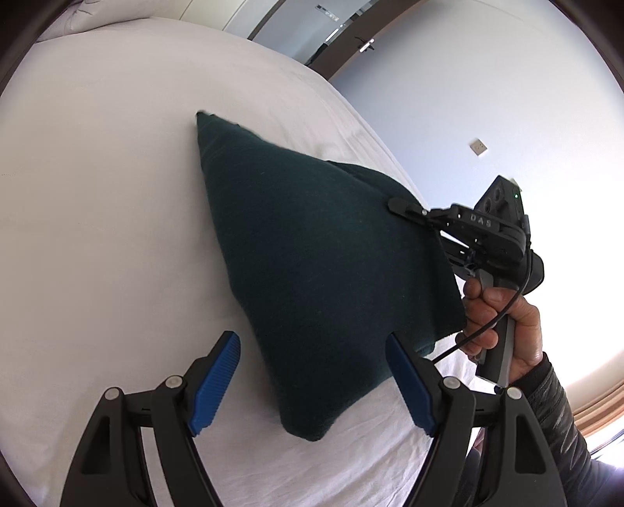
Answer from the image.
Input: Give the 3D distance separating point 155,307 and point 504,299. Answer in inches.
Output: about 9.9 inches
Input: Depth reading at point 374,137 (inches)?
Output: about 27.2 inches
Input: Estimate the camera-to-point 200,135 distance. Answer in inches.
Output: about 7.6 inches
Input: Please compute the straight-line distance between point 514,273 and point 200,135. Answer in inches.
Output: about 12.5 inches
